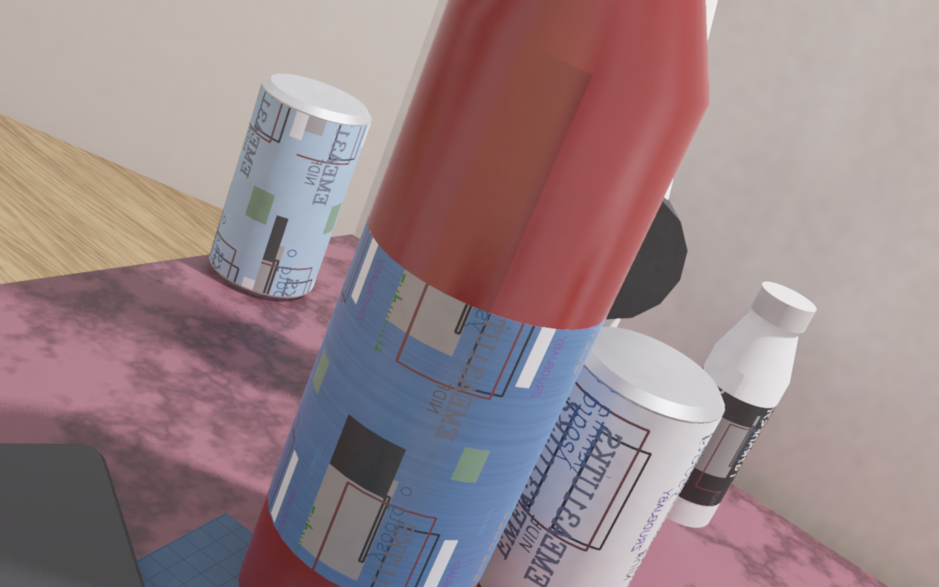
### Compute the depth of the can at x=288, y=186 in camera coordinates. Answer in metres. Format: JSON
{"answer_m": 0.576}

### Compute the depth of the bottle at x=745, y=393 in camera coordinates. Answer in metres. Format: JSON
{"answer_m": 0.523}

### Compute the depth of pixel x=249, y=524 in camera coordinates. Answer in metres. Format: JSON
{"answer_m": 0.423}

### Compute the depth of pixel x=262, y=475 in camera coordinates. Answer in metres. Format: JSON
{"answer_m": 0.455}

### Compute the depth of pixel x=273, y=17 in camera coordinates. Answer in metres. Format: JSON
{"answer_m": 2.809}

### Compute the depth of pixel x=461, y=118 in camera coordinates. Answer in metres. Format: JSON
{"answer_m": 0.294}

### Measure how far pixel x=273, y=17 and the can at x=288, y=186 are from each other. Answer in metres. Format: JSON
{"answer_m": 2.383}

